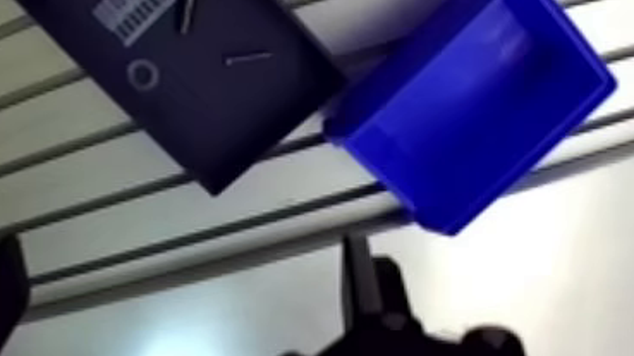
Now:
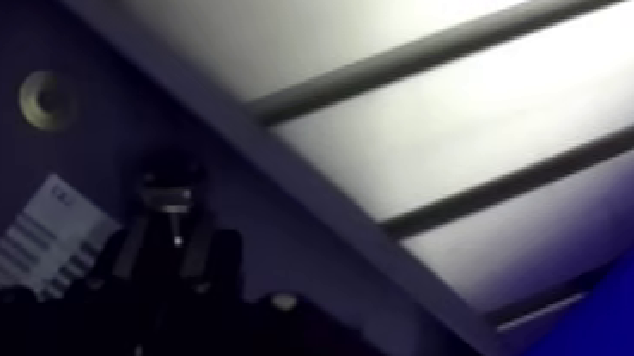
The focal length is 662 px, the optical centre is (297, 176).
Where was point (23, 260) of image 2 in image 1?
[118, 3]
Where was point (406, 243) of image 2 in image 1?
[295, 11]
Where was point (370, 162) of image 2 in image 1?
out of view
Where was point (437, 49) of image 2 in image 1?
out of view
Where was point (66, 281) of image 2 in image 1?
[137, 15]
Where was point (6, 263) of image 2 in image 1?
[109, 5]
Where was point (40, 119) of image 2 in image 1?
out of view
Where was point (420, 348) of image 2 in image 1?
[301, 68]
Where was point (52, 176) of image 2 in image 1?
out of view
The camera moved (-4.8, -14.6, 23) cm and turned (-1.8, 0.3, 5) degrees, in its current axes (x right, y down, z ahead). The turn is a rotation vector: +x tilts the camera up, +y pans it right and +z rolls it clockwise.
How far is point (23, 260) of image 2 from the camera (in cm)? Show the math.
Same point in image 1: (118, 3)
Lens distortion: too large to triangulate
Estimated depth ≈ 19.0 cm
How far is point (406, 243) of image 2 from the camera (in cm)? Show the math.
Same point in image 1: (295, 11)
Lens distortion: small
Without the rotation = (295, 11) rotated by (1.8, -0.3, -5) degrees = (276, -10)
Disparity in y = -10 − 243 = -253 px
Pixels from centre = -10 − 176 = -186 px
Depth = (focal length × move down − pixels from centre × move ahead) / disparity = (662 × (-14.6) − (-186) × 23) / (-253) = (-9665.2 − (-4278)) / (-253) = -5387.2 / (-253) = 21.3 cm
